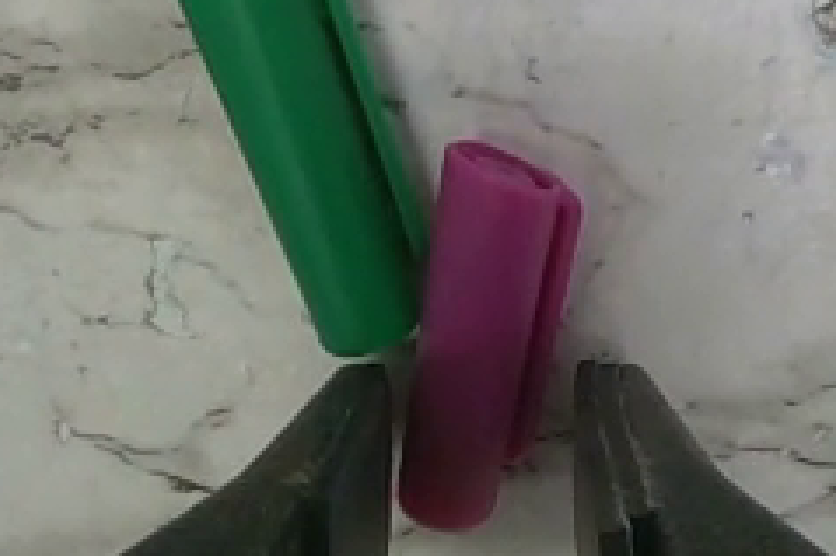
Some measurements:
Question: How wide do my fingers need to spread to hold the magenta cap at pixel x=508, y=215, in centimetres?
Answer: About 1.4 centimeters

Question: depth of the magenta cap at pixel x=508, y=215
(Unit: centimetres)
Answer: About 13.3 centimeters

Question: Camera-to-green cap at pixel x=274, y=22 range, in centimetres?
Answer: About 12.8 centimeters

